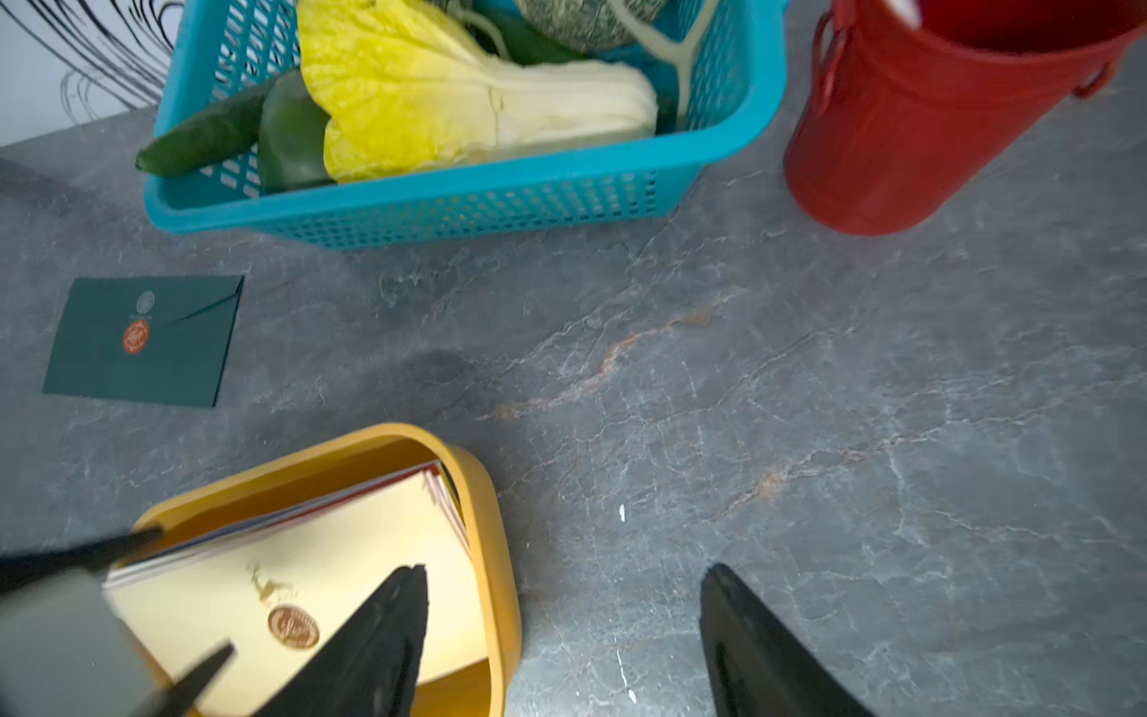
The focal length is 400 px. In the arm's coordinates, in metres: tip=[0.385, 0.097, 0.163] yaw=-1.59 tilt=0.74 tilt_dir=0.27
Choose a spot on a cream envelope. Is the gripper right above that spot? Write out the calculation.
Cream envelope: at (272, 596)
Where the gripper would land: (630, 512)
Offset right in the image ≈ -0.188 m
Offset up in the image ≈ -0.042 m
Image right, in the arm's axes = (cos(yaw), sin(yaw)) = (cos(-1.59), sin(-1.59)) = (-0.019, -1.000)
Image up, in the arm's axes = (-sin(yaw), cos(yaw)) = (1.000, -0.019)
Move = offset right × image right + offset up × image up = -0.188 × (-0.019, -1.000) + (-0.042) × (1.000, -0.019) = (-0.038, 0.189) m
Target = tip + move = (0.385, 0.097) + (-0.038, 0.189) = (0.347, 0.286) m
Distance to move = √((-0.038)² + 0.189²) = 0.193 m
Lined up (within 0.02 m)? 0.193 ≥ 0.02, so no
